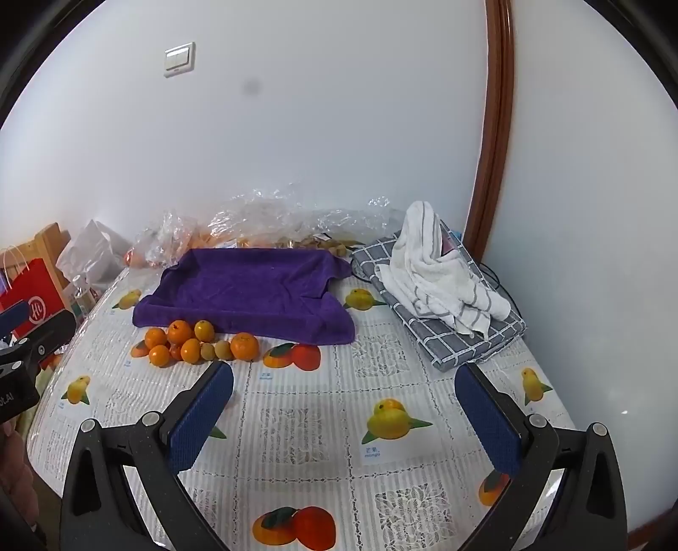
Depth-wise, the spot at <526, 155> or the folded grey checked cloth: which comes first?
folded grey checked cloth
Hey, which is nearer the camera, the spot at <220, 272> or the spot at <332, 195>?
spot at <220, 272>
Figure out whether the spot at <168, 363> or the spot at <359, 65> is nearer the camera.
spot at <168, 363>
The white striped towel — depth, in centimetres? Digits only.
39.9
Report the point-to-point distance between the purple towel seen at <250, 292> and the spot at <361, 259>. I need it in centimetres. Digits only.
22.5
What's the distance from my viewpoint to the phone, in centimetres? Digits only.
no phone visible
